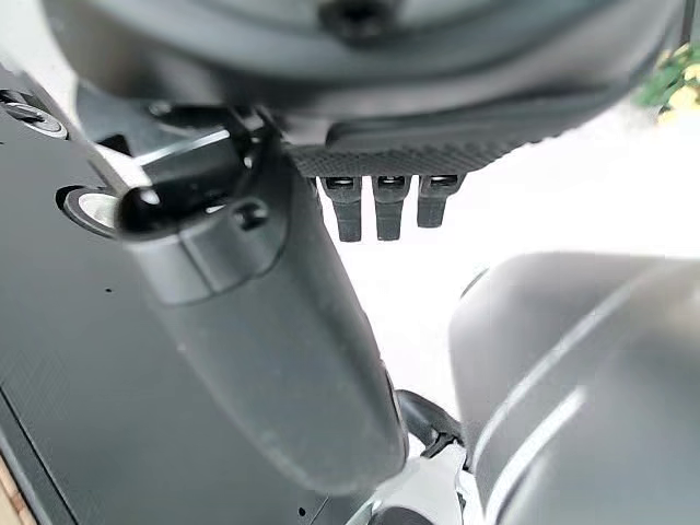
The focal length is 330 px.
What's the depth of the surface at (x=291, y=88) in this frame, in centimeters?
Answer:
Approx. 5 centimeters
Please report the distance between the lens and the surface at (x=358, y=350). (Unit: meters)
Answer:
Approx. 0.07 meters
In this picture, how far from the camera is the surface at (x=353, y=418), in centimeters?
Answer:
Approx. 7 centimeters
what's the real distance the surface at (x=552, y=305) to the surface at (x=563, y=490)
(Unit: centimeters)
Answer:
Approx. 8 centimeters
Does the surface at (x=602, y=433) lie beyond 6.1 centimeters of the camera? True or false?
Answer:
True
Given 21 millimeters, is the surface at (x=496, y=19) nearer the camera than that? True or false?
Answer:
False
